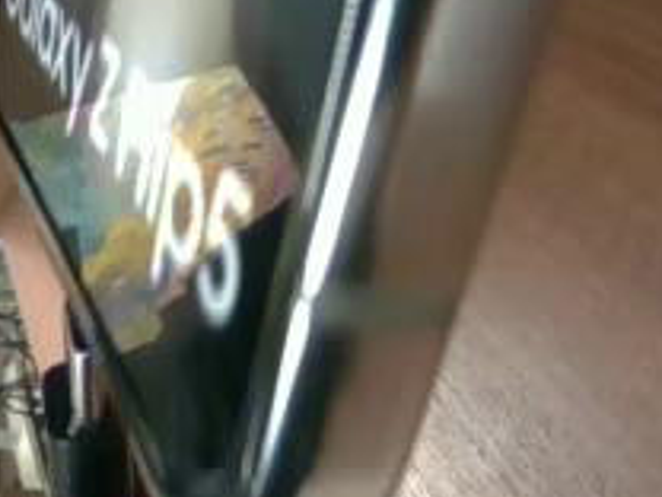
Which is closer to where the photo was taken from, pixel (472,339) or pixel (609,415)?
pixel (609,415)
Please tell me the depth of pixel (625,383) as seen from the camera. (Unit: millimetres) Just the number.
377
Estimate the distance from the camera to pixel (596,221). (Unit: millimetres) Just the number.
405
